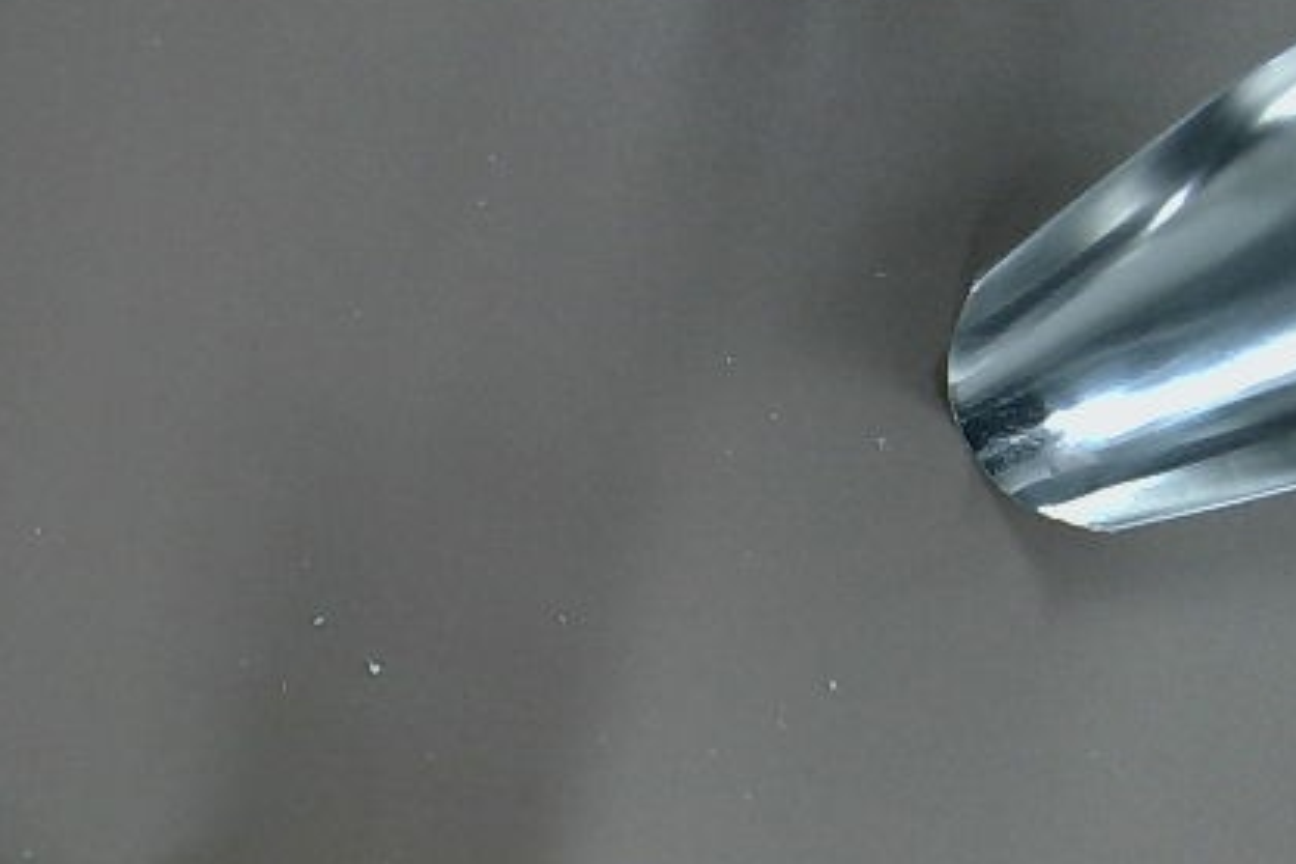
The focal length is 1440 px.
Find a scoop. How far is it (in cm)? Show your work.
Pixel: (1226, 330)
Edges: (1182, 122), (1275, 493)
Span in the image = √((1275 − 1182)² + (493 − 122)²) = 382 px
Actual span ≈ 9.1 cm
Depth = focal length × actual span / span in the image = 1440 × 9.1 / 382 = 34.3 cm
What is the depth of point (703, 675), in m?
0.371
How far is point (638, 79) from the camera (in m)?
0.380
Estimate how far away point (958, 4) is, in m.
0.370
